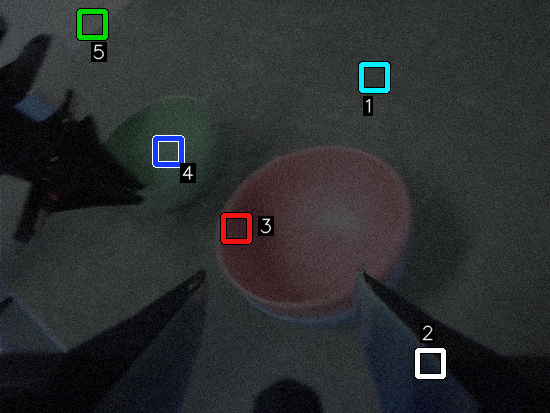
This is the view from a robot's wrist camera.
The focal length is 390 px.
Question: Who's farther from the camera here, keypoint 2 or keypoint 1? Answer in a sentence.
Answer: Ranking keypoint 2 and keypoint 1 by depth, the farther comes out as keypoint 1.

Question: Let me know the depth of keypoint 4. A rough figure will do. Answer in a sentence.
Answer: The distance from the camera to keypoint 4 is 0.51 meters.

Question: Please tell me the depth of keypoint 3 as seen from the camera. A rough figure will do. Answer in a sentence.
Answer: The estimated depth of keypoint 3 from the camera is 0.33 meters.

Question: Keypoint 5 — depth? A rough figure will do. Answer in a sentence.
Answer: Keypoint 5 appears at a camera distance of 0.82 meters.

